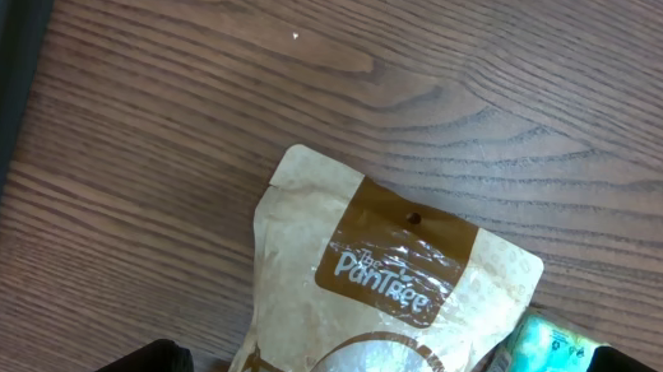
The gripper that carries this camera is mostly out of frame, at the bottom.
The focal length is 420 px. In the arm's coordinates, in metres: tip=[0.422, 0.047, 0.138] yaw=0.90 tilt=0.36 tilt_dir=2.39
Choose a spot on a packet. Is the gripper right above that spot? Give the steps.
Packet: at (393, 288)
Spot straight below the gripper: (376, 261)
Gap right in the picture ≈ 0.009 m
Gap up in the picture ≈ -0.015 m
Picture right, in the arm's axes = (cos(yaw), sin(yaw)) = (cos(0.90), sin(0.90)) = (0.622, 0.783)
Picture up, in the arm's axes = (-sin(yaw), cos(yaw)) = (-0.783, 0.622)
Move = gap right × picture right + gap up × picture up = 0.009 × (0.622, 0.783) + (-0.015) × (-0.783, 0.622) = (0.017, -0.002) m
Goal = tip + move = (0.422, 0.047) + (0.017, -0.002) = (0.439, 0.045) m
Length of the move = √(0.017² + (-0.002)²) = 0.017 m
Lined up (within 0.02 m)? 0.017 < 0.02, so yes
